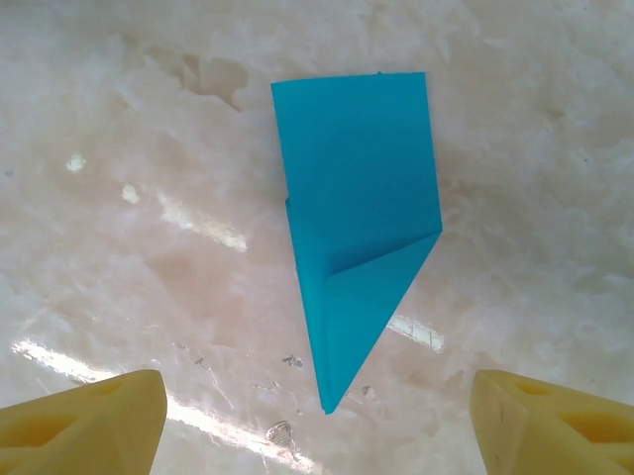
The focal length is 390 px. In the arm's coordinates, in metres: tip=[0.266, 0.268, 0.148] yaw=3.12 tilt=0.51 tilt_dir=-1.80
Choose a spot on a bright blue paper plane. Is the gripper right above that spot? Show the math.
Bright blue paper plane: pixel (364, 203)
Going straight down, the gripper lands at: (290, 311)
Error right in the picture ≈ 0.045 m
Error up in the picture ≈ 0.066 m
Picture right, in the arm's axes = (cos(yaw), sin(yaw)) = (cos(3.12), sin(3.12)) = (-1.000, 0.022)
Picture up, in the arm's axes = (-sin(yaw), cos(yaw)) = (-0.022, -1.000)
Move = error right × picture right + error up × picture up = 0.045 × (-1.000, 0.022) + 0.066 × (-0.022, -1.000) = (-0.046, -0.065) m
New position = tip + move = (0.266, 0.268) + (-0.046, -0.065) = (0.220, 0.203) m
Distance to move = √((-0.046)² + (-0.065)²) = 0.080 m
Lined up (within 0.02 m)? 0.080 ≥ 0.02, so no
